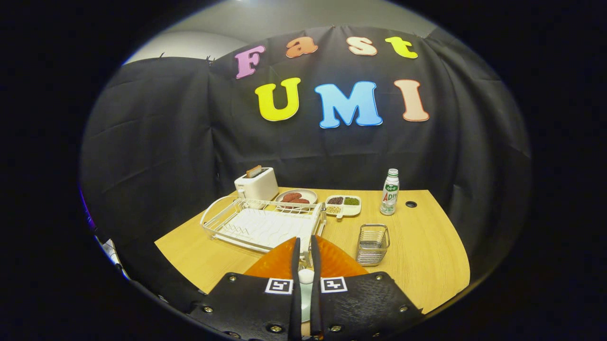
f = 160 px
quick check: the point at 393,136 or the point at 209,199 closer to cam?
the point at 393,136
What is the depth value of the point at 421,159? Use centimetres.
about 70.5 cm
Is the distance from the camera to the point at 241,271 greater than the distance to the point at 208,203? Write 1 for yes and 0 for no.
0
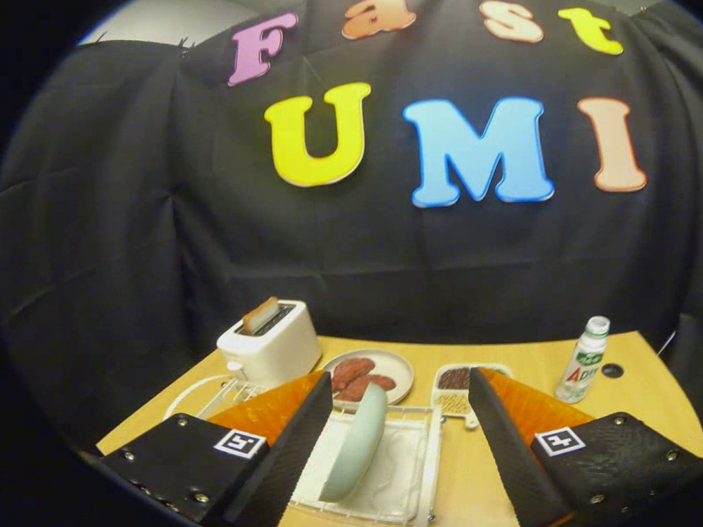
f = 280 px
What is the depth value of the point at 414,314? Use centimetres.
about 73.3 cm
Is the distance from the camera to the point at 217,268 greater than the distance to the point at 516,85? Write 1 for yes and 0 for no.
1
